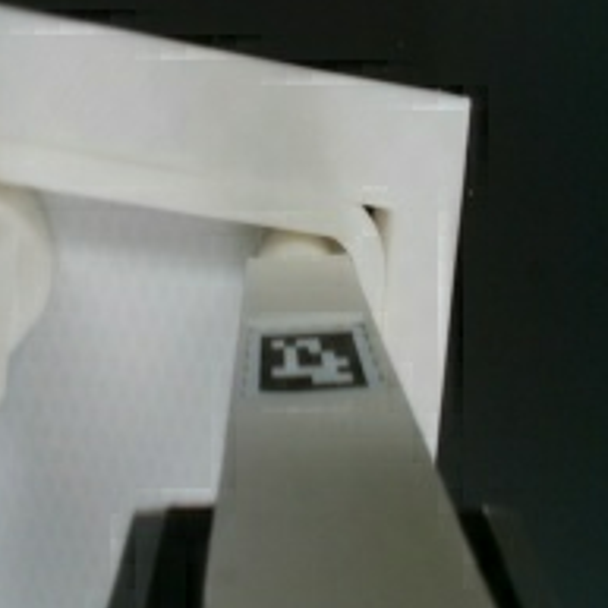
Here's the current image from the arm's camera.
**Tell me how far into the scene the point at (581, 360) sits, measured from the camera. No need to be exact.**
8 inches.

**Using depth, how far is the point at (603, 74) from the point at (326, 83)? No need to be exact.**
4 inches.

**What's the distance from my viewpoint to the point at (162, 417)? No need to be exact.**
7 inches.

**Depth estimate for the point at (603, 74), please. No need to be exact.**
7 inches.

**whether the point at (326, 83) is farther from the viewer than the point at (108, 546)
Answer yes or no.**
No.

